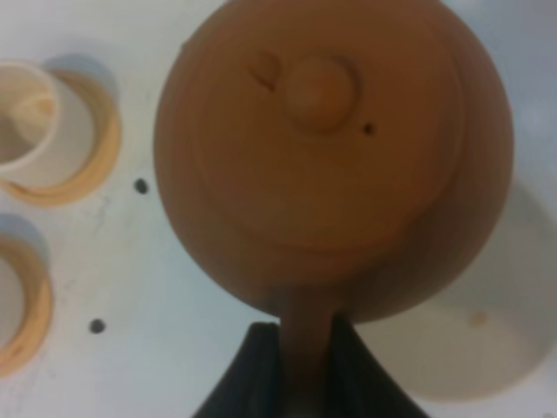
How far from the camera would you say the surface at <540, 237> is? 24.4 cm or so.
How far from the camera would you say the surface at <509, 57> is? 25.9 cm or so.
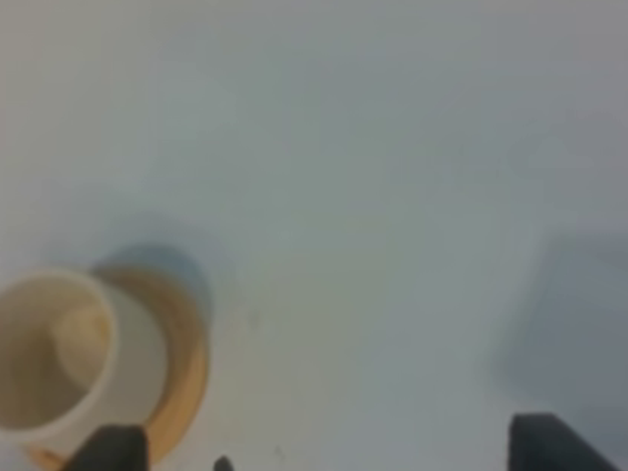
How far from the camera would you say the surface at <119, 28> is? 35.7 cm or so.
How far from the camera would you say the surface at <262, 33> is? 33.7 cm or so.
